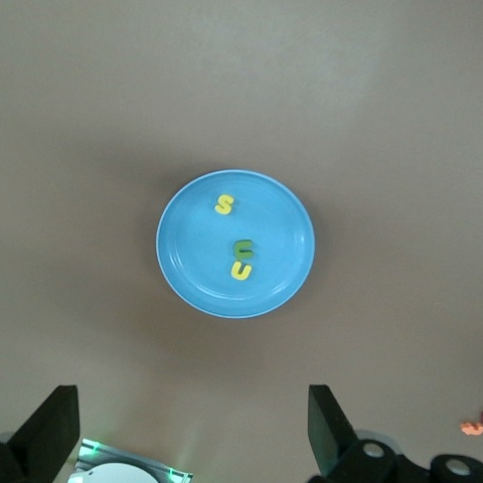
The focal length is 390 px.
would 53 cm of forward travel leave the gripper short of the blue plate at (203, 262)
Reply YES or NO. NO
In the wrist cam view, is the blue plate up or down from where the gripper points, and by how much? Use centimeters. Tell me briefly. 1.0 cm up in the wrist view.
